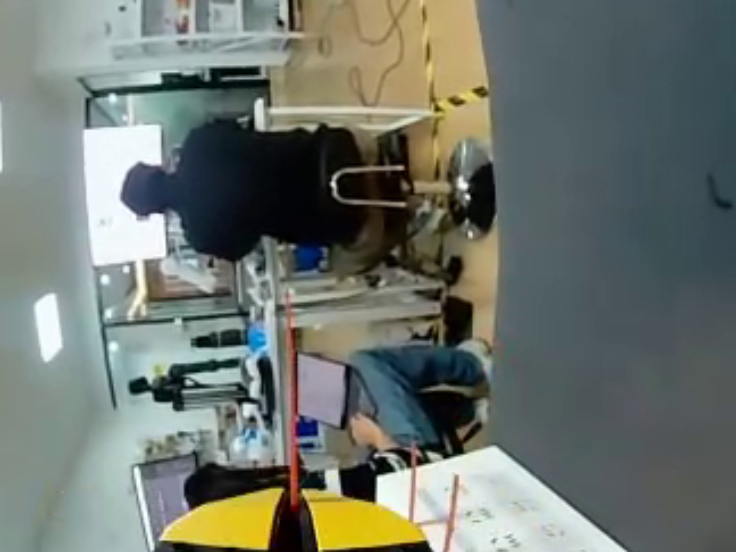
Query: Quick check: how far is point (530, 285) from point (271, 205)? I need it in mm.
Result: 1161 millimeters.
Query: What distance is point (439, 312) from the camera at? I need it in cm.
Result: 205.3 centimeters.
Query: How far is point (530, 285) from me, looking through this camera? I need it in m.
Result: 0.334 meters.
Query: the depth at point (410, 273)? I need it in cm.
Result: 226.7 centimeters.
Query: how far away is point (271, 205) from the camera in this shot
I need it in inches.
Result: 55.1 inches.
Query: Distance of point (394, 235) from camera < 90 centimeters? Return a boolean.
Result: False
